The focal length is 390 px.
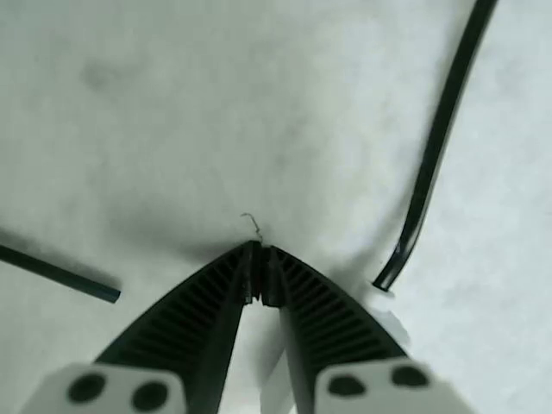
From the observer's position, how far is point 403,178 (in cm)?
14.2

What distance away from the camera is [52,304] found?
0.467ft

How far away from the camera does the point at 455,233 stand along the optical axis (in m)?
0.15

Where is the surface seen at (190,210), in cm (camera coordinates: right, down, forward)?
(-2.8, 0.3, 13.8)

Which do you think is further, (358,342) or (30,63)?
(30,63)

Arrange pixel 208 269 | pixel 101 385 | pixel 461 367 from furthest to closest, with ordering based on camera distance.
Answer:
pixel 461 367 → pixel 208 269 → pixel 101 385

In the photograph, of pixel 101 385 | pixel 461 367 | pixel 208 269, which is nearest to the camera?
pixel 101 385

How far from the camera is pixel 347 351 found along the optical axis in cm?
8.6

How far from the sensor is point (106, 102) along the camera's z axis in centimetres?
12.5

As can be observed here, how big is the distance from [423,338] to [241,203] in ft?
0.31

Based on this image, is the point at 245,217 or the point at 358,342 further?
the point at 245,217

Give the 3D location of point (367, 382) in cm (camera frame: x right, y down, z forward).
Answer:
(1.8, 3.3, 7.2)

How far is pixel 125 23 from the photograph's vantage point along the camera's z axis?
0.388ft

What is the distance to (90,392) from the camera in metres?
0.07

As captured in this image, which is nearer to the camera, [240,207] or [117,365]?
[117,365]

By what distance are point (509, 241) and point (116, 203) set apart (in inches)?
5.81

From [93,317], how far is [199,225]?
5.3cm

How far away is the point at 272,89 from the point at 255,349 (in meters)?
0.10

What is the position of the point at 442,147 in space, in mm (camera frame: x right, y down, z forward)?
(59, -19, 136)

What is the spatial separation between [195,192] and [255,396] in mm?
91

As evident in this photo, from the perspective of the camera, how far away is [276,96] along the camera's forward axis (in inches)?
5.09

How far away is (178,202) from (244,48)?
5.5 centimetres

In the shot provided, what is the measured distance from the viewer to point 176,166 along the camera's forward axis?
13.3 centimetres
